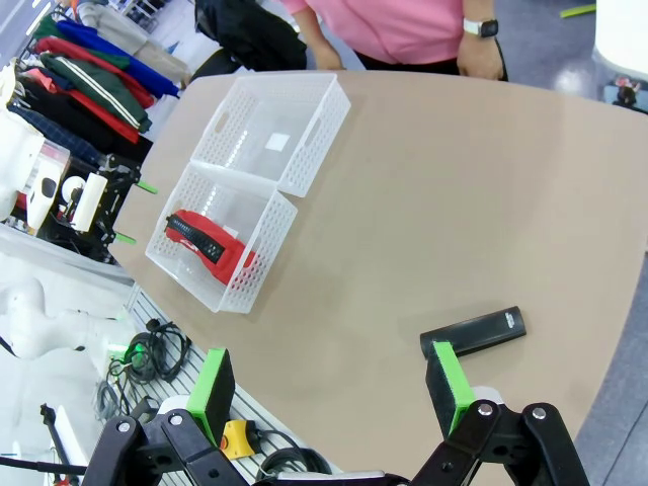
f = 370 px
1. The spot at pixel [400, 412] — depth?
16.3 in
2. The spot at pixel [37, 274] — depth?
60.0 in
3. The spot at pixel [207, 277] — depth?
26.6 in
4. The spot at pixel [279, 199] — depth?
21.9 in
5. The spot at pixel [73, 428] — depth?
35.4 in
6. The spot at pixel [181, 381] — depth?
32.8 in
